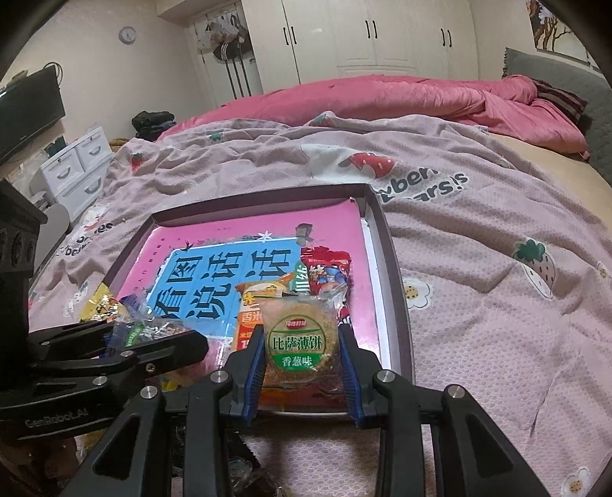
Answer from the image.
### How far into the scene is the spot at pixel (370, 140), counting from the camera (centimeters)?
37.6 centimetres

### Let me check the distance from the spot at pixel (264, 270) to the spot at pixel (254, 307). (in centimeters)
6.5 centimetres

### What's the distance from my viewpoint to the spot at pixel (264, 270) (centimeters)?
21.7 centimetres

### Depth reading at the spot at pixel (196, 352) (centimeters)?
11.5 centimetres

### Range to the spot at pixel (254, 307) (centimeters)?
15.6 centimetres

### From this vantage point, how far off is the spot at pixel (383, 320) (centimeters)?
16.3 centimetres

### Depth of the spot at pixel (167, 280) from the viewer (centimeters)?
22.9 centimetres

